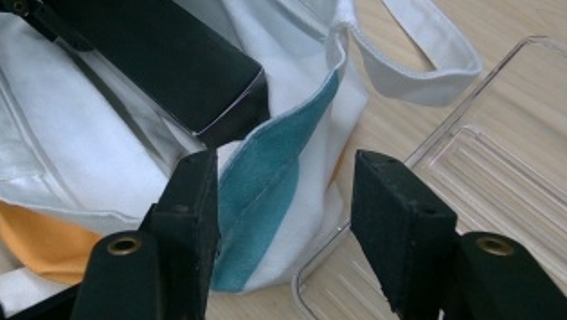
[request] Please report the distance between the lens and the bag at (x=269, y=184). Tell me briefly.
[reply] 156 mm from the camera.
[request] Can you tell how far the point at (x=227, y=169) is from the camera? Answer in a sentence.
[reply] It's about 136 mm away.
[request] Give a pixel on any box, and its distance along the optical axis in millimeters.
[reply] (x=143, y=29), 204 mm
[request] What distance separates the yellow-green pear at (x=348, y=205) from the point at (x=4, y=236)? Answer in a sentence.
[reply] No yellow-green pear in view, so I can't say.
